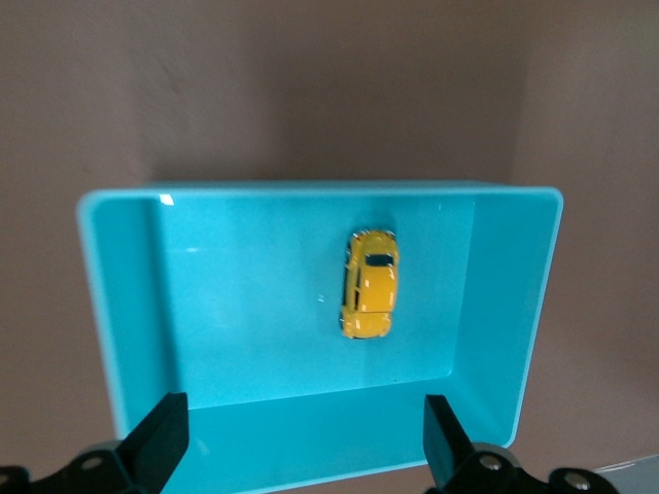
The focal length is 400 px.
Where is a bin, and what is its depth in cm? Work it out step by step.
Pixel: (124, 308)
Endpoints: (100, 344), (535, 329)
Apparent size = sqrt((535 - 100)^2 + (344 - 329)^2) = 435 px
True size: about 30.2 cm
Depth = focal length * true size / apparent size = 400 * 30.2 / 435 = 27.8 cm
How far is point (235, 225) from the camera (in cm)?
31.6
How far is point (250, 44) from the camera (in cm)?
28.0
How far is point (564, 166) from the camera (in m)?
0.364
